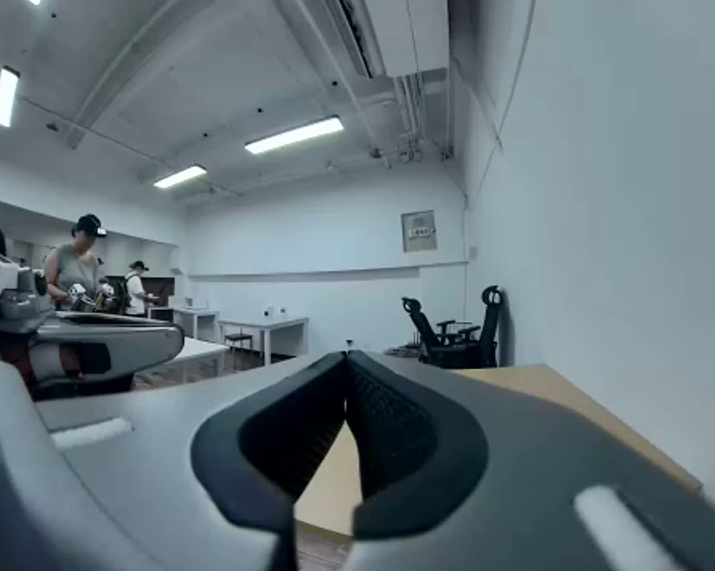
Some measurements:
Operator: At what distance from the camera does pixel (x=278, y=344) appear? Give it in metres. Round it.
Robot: 3.91 metres
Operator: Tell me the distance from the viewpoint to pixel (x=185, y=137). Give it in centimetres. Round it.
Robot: 258 centimetres
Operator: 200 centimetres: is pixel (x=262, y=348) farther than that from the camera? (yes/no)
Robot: Yes
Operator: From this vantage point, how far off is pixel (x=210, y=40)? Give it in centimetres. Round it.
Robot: 126 centimetres
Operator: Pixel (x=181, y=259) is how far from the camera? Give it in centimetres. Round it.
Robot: 461 centimetres
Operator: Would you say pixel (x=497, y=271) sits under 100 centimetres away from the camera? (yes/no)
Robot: No
